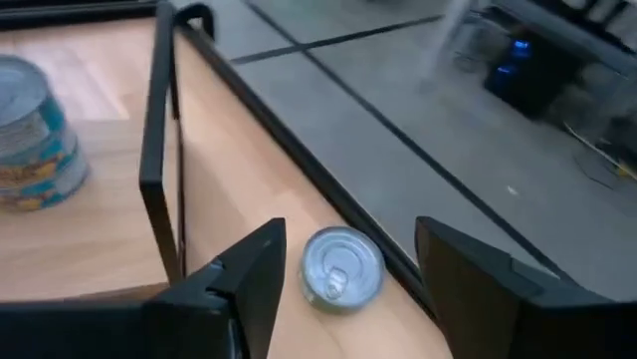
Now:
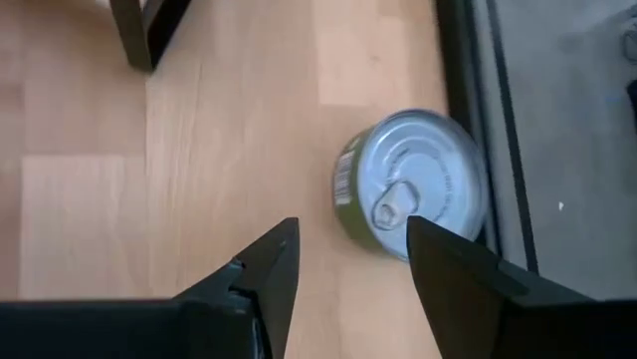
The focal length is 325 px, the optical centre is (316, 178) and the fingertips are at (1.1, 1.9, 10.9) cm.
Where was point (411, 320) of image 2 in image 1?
[396, 349]
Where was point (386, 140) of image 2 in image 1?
[313, 250]
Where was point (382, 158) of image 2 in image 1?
[315, 261]
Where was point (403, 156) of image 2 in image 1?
[326, 255]
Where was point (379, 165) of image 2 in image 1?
[316, 266]
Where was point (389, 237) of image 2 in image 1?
[341, 301]
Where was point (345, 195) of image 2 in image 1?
[310, 294]
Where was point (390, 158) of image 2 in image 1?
[320, 259]
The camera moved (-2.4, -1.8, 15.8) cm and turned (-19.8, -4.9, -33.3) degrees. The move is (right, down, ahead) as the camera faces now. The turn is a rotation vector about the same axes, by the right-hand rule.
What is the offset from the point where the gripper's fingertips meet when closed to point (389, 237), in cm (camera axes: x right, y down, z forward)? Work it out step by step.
In image 1: (341, 301)
Lens distortion: small
With the camera's turn undone = (341, 301) rotated by (19.8, 4.9, 33.3) degrees = (329, 191)
Shift in x = 329 - 389 = -60 px
Pixels from centre = 329 - 316 = 13 px
Depth = (focal length · move right - pixels from centre · move ahead) / shift = (325 · (-2.4) - 13 · 15.8) / (-60) = (-780 - 205.4) / (-60) = -985.4 / (-60) = 16.4 cm
Right of the camera = (x - centre x) · depth / focal length = (389 - 316) · 16.4 / 325 = 3.7 cm
Down from the camera = (y - centre y) · depth / focal length = (237 - 178) · 16.4 / 325 = 3.0 cm
Offset = (right, down, depth) - fingertips = (3.7, 3.0, 16.4) - (1.1, 1.9, 10.9) = (2.6, 1.1, 5.5) cm
Would the fingertips close on that exact spot? no
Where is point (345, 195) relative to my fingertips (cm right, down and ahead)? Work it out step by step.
In image 1: (310, 294)
Lens distortion: small
With the camera's turn undone = (310, 294) rotated by (19.8, 4.9, 33.3) degrees = (308, 170)
Shift in x = 308 - 345 = -37 px
Pixels from centre = 308 - 316 = -8 px
Depth = (focal length · move right - pixels from centre · move ahead) / shift = (325 · (-2.4) - (-8) · 15.8) / (-37) = (-780 - (-126.4)) / (-37) = -653.6 / (-37) = 17.7 cm
Right of the camera = (x - centre x) · depth / focal length = (345 - 316) · 17.7 / 325 = 1.6 cm
Down from the camera = (y - centre y) · depth / focal length = (195 - 178) · 17.7 / 325 = 0.9 cm
Offset = (right, down, depth) - fingertips = (1.6, 0.9, 17.7) - (1.1, 1.9, 10.9) = (0.5, -1.0, 6.8) cm
Would the fingertips close on that exact spot? no
